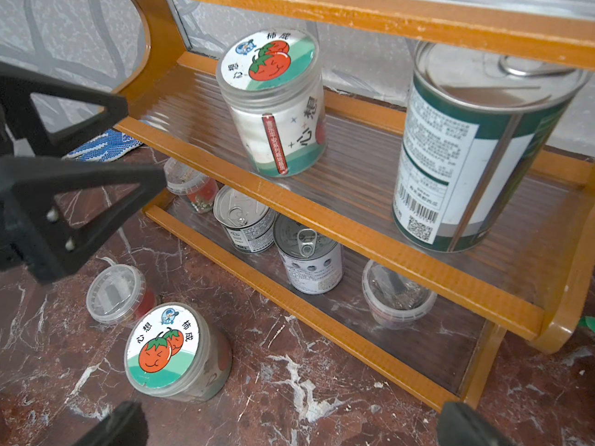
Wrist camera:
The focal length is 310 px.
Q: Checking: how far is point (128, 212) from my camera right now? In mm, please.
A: approximately 190 millimeters
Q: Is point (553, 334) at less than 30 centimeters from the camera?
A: yes
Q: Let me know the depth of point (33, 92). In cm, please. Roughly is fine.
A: approximately 21 centimeters
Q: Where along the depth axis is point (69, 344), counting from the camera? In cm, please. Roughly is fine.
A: approximately 41 centimeters
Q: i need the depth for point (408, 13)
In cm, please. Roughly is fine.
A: approximately 15 centimeters
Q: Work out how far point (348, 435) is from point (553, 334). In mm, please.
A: approximately 215 millimeters
